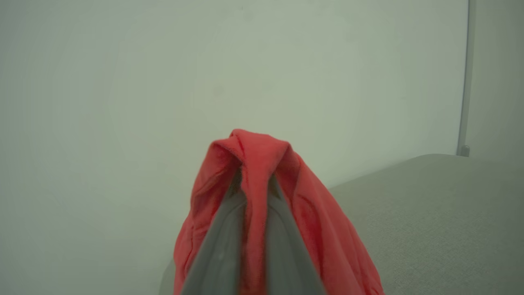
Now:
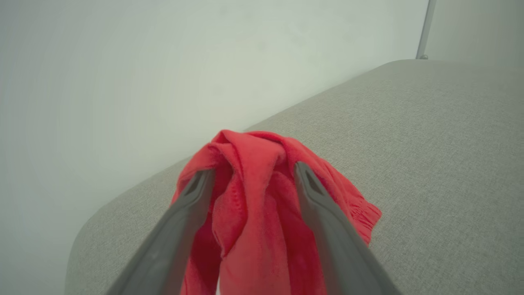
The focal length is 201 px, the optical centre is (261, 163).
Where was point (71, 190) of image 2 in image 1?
[172, 231]
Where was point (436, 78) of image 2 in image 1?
[450, 179]
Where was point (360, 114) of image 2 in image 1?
[378, 204]
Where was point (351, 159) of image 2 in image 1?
[363, 239]
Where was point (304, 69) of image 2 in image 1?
[337, 165]
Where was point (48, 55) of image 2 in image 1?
[189, 154]
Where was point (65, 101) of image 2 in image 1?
[189, 178]
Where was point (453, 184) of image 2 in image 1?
[436, 267]
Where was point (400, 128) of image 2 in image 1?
[407, 220]
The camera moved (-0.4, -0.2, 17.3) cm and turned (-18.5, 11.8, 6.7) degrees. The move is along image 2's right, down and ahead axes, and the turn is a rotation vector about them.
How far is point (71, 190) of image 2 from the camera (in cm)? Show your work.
Same point in image 1: (172, 231)
Lens distortion: too large to triangulate
Depth by eye ~ 33.1 cm
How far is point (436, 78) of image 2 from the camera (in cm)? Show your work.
Same point in image 1: (450, 179)
Lens distortion: too large to triangulate
Depth by eye ~ 45.9 cm
